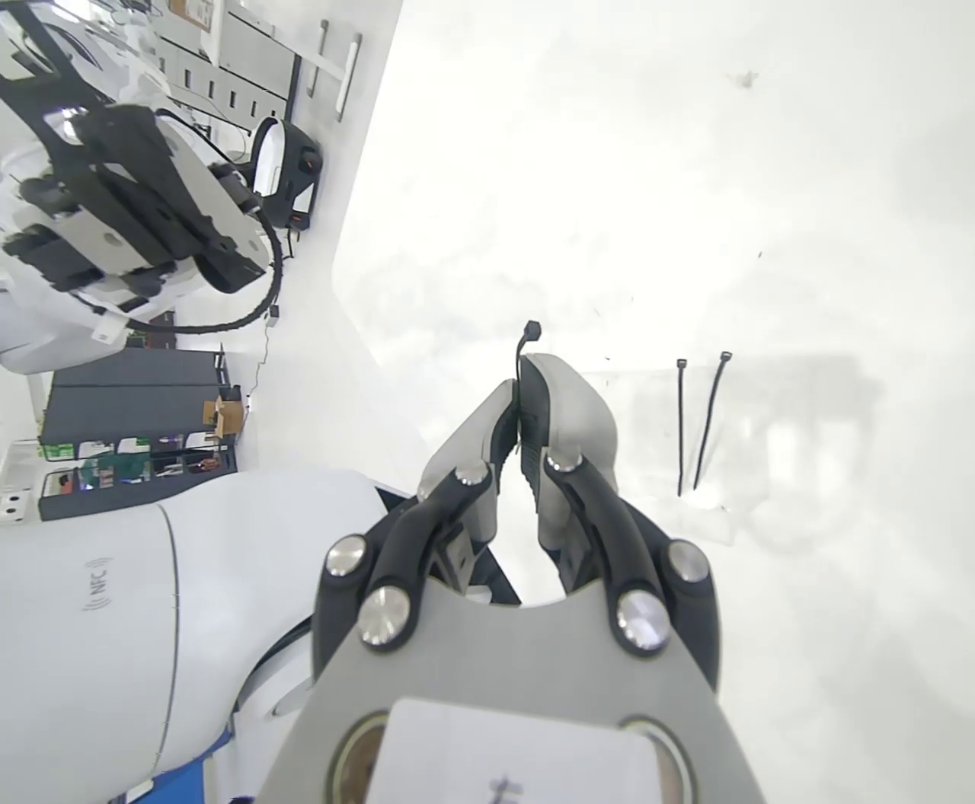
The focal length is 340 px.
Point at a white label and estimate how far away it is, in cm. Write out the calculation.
Pixel: (504, 753)
Opposite edges: (378, 752), (659, 752)
Size in pixels = 659 - 378 = 281 px
Actual size: about 3.8 cm
Depth = focal length * actual size / size in pixels = 340 * 3.8 / 281 = 4.6 cm
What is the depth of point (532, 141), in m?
0.307
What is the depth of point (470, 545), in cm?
8.3
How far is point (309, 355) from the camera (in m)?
2.655
